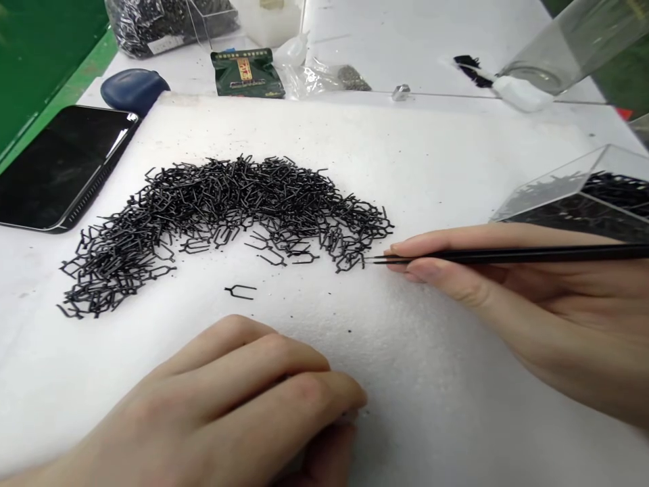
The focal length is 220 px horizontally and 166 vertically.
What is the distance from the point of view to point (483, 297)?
0.109 m

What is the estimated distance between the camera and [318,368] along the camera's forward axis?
0.101 m

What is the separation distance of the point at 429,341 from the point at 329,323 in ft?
0.194

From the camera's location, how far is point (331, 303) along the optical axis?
0.136 m

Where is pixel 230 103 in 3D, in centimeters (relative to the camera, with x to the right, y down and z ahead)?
(-9.2, -18.0, 19.6)

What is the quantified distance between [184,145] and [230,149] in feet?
0.131

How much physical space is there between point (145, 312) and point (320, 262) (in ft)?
0.378

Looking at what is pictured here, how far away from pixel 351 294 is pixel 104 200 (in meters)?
0.197

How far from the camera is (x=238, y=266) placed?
0.131 meters

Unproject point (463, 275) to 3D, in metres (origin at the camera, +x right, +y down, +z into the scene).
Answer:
(0.060, 0.019, 0.112)

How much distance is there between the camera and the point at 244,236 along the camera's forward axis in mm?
140

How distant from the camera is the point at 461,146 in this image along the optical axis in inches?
8.58

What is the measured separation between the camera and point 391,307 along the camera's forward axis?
14.3cm

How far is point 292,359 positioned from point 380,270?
0.089 metres

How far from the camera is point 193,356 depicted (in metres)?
0.078

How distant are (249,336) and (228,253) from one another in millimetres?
70

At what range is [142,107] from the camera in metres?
0.172

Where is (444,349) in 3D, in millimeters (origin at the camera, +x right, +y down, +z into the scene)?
(67, 82, 140)
